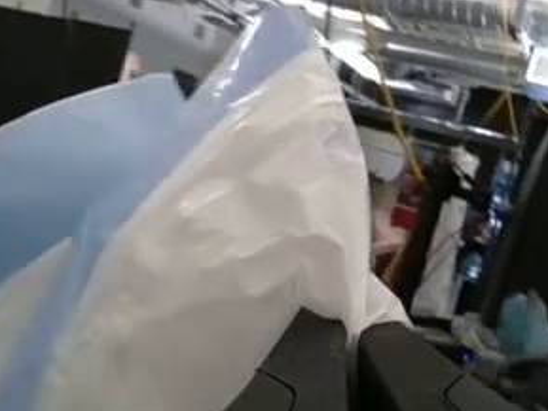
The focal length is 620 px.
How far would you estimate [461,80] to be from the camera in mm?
4921

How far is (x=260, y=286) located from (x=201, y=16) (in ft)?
16.879

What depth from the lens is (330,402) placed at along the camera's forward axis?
6.6cm

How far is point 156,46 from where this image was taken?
491.8 cm

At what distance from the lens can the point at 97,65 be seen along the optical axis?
3384 mm

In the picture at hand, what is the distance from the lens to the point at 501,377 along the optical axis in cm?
116.8

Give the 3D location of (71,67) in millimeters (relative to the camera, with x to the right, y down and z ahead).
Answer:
(-1098, -748, 3367)

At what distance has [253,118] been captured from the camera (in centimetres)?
12.7

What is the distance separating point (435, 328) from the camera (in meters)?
1.328

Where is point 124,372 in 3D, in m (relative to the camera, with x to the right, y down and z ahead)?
(-0.027, 0.031, 0.112)

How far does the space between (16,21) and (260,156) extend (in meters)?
3.419

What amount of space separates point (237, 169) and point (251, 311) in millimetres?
29

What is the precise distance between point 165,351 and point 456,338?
121.0 cm

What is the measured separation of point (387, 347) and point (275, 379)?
0.018m

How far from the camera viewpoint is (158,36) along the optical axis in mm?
4933

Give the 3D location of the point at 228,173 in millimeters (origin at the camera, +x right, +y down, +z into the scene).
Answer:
(-9, -6, 121)

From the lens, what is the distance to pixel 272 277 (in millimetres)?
110
